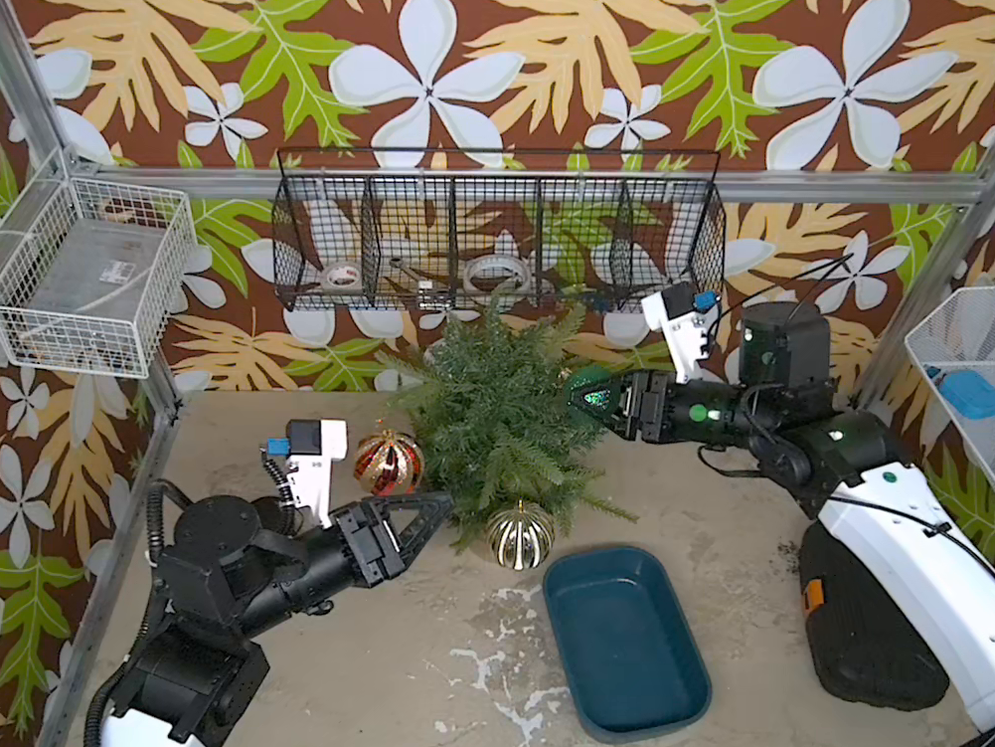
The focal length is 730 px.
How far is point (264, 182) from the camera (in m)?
0.927
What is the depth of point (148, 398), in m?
1.229
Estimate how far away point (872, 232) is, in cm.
103.1
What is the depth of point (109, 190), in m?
0.926
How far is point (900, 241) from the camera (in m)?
1.040
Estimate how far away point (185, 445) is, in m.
1.195
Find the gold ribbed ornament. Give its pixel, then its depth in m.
(520, 538), 0.754 m
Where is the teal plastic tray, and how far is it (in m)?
(634, 665), 0.921 m
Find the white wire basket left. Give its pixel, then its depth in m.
(79, 270), 0.876 m
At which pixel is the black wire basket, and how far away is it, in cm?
(457, 228), 99.0 cm
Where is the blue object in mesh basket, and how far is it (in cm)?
(975, 395), 87.7 cm
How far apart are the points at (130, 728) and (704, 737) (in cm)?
65.3
